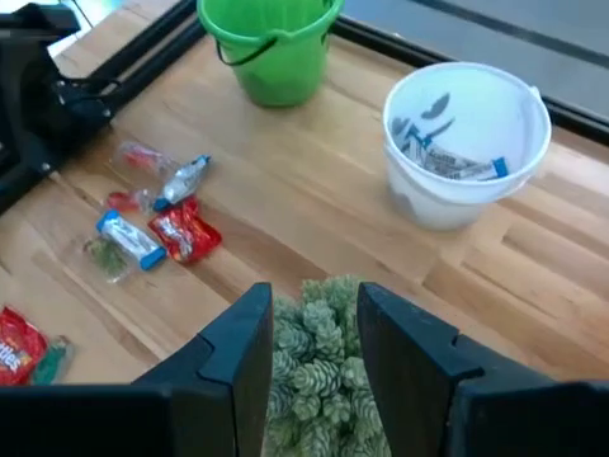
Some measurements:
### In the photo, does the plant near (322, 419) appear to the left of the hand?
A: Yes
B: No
B

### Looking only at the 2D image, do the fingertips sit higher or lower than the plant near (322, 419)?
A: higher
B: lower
A

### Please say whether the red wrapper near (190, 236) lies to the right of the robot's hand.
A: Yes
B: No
B

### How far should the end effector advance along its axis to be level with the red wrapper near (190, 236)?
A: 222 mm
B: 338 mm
B

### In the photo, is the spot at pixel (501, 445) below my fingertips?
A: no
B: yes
B

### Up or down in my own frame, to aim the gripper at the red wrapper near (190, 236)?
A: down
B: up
A

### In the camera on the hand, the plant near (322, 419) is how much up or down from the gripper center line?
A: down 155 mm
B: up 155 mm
A

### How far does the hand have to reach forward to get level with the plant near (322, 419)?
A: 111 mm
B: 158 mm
A

